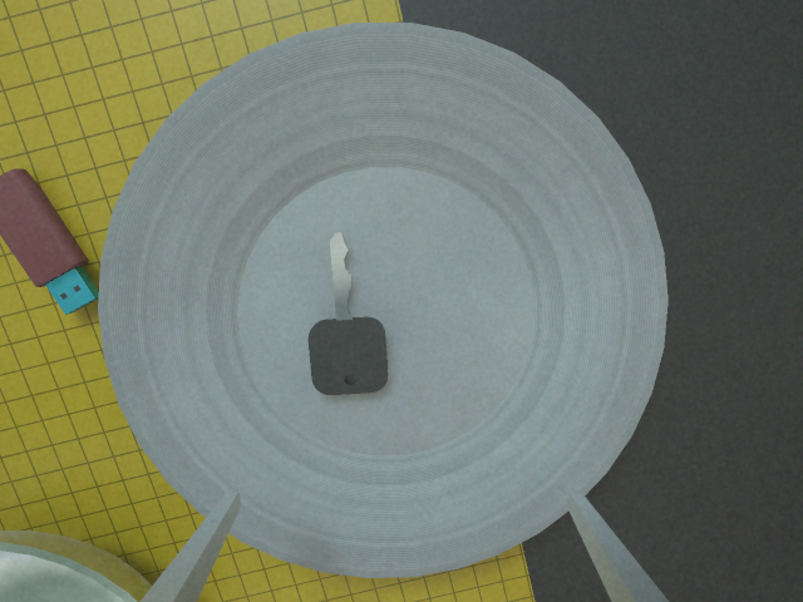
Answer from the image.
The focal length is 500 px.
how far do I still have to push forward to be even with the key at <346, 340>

about 0.046 m

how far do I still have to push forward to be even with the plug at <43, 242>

about 0.043 m

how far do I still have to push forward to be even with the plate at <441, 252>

about 0.051 m

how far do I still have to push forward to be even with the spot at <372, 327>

about 0.046 m

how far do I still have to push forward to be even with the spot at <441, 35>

about 0.040 m

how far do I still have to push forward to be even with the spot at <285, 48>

about 0.038 m

